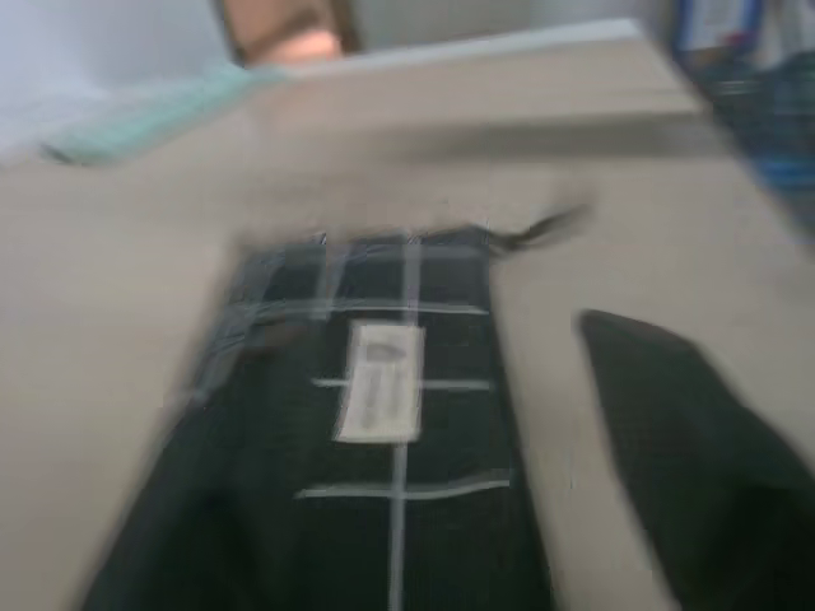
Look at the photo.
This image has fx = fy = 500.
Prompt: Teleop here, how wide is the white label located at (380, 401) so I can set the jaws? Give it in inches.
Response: approx. 1.0 in

